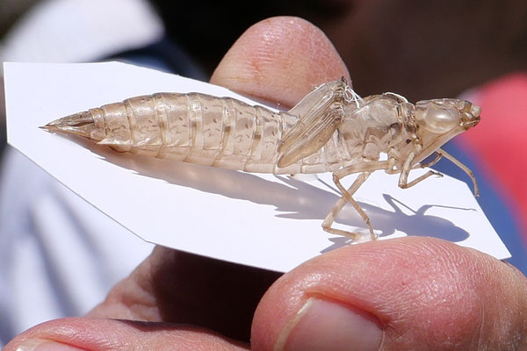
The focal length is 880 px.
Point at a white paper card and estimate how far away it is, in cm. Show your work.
Position in the image: (215, 192)
Endpoints: (8, 122), (507, 255)
Size in pixels = sqrt((507 - 8)^2 + (255 - 122)^2) = 516 px
True size: about 5.3 cm
Distance from the camera = focal length * true size / size in pixels = 880 * 5.3 / 516 = 9.0 cm
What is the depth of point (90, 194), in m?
0.083
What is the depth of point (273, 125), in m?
0.097
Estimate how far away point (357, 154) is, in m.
0.098
